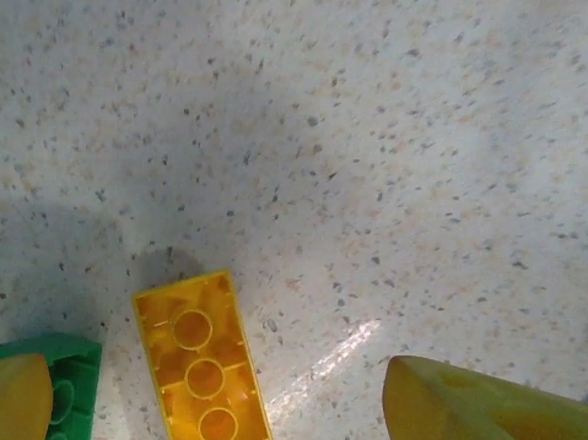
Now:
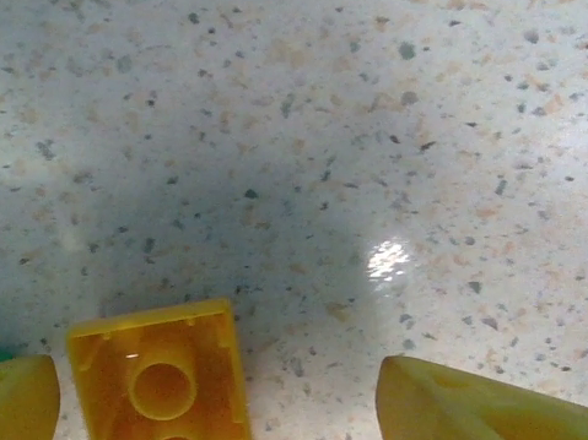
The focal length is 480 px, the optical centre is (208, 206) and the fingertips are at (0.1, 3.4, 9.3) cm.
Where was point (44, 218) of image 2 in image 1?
[101, 239]
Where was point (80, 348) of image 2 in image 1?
[140, 305]
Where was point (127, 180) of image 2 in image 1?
[153, 211]
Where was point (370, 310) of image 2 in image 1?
[313, 282]
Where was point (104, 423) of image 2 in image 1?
[158, 356]
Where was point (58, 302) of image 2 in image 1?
[111, 295]
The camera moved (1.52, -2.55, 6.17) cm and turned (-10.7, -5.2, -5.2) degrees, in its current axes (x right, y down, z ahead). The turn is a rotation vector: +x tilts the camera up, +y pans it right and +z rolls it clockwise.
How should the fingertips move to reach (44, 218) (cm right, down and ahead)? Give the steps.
Match in image 1: (101, 239)
Lens distortion: small
With the camera's turn undone = (101, 239) rotated by (10.7, 5.2, 5.2) degrees = (147, 141)
Shift in x = 147 − 44 = 103 px
Pixels from centre = 147 − 208 = -61 px
Depth = (focal length × move right − pixels from centre × move ahead) ÷ shift = (480 × 1.52 − (-61) × 6.17) ÷ 103 = (729.6 − (-376.37)) ÷ 103 = 1105.97 ÷ 103 = 10.7 cm
Right of the camera = (x − centre x) × depth ÷ focal length = (44 − 208) × 10.7 ÷ 480 = -3.7 cm
Down from the camera = (y − centre y) × depth ÷ focal length = (218 − 206) × 10.7 ÷ 480 = 0.3 cm
Offset = (right, down, depth) − fingertips = (-3.7, 0.3, 10.7) − (0.1, 3.4, 9.3) = (-3.8, -3.1, 1.4) cm
Would the fingertips close on that exact spot? no
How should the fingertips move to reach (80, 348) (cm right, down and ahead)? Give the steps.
Match in image 1: (140, 305)
Lens distortion: small
With the camera's turn undone = (140, 305) rotated by (10.7, 5.2, 5.2) degrees = (181, 209)
Shift in y = 209 − 348 = -139 px
Pixels from centre = 209 − 206 = 3 px
Depth = (focal length × move down − pixels from centre × move ahead) ÷ shift = (480 × (-2.55) − 3 × 6.17) ÷ (-139) = (-1224 − 18.51) ÷ (-139) = -1242.51 ÷ (-139) = 8.9 cm
Right of the camera = (x − centre x) × depth ÷ focal length = (80 − 208) × 8.9 ÷ 480 = -2.4 cm
Down from the camera = (y − centre y) × depth ÷ focal length = (348 − 206) × 8.9 ÷ 480 = 2.6 cm
Offset = (right, down, depth) − fingertips = (-2.4, 2.6, 8.9) − (0.1, 3.4, 9.3) = (-2.5, -0.8, -0.4) cm
Would the fingertips close on that exact spot? maybe
